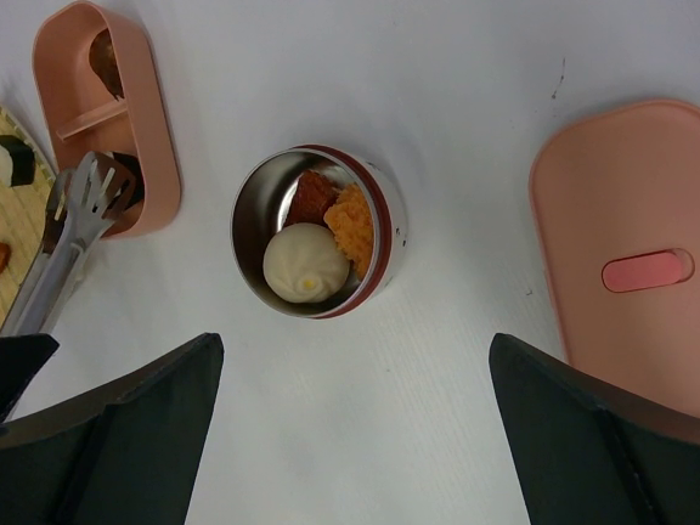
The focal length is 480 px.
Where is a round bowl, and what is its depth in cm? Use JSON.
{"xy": [261, 207], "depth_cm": 33.7}
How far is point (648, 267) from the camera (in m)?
0.27
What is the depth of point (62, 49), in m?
0.41
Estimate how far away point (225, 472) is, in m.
0.44
